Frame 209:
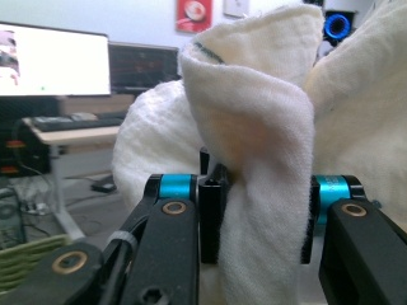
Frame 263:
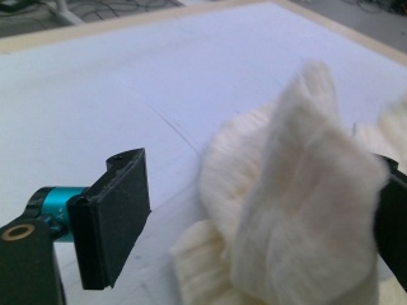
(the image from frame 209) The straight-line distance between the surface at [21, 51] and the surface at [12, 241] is 0.96 meters.
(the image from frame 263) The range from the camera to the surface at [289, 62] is 0.33 meters.
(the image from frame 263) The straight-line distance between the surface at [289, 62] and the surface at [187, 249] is 0.26 meters.
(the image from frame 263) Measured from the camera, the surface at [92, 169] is 0.19 meters away.
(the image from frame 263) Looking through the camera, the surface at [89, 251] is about 0.07 meters away.
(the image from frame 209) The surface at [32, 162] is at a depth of 2.48 meters.
